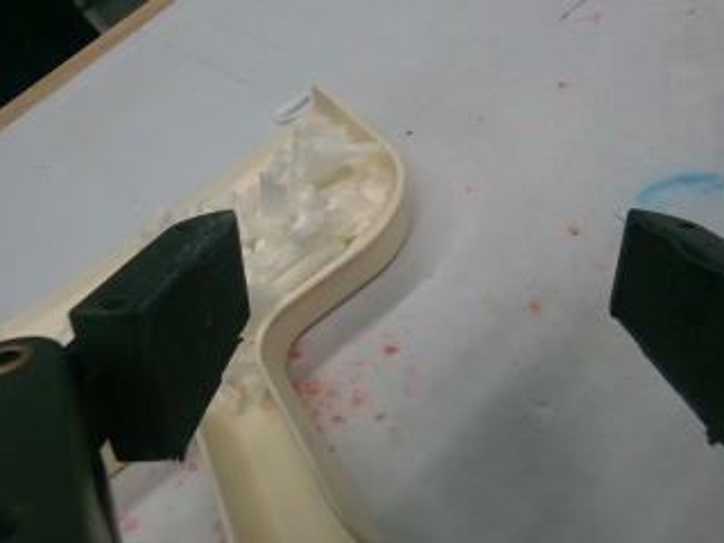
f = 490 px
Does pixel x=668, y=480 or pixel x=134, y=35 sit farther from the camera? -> Pixel x=134, y=35.
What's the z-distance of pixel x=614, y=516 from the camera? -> 10.8 centimeters.
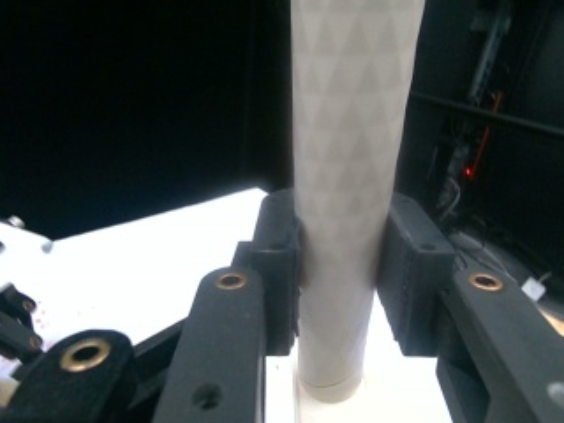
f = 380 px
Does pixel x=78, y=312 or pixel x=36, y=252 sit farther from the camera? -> Pixel x=78, y=312.
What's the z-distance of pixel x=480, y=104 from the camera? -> 175.5 centimeters.
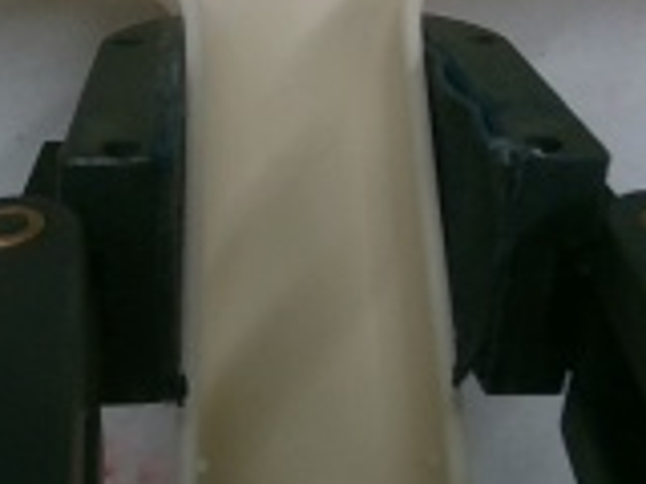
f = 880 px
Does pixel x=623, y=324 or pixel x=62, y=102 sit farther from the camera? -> Pixel x=62, y=102.
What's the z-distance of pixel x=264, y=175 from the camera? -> 10.4 centimeters.
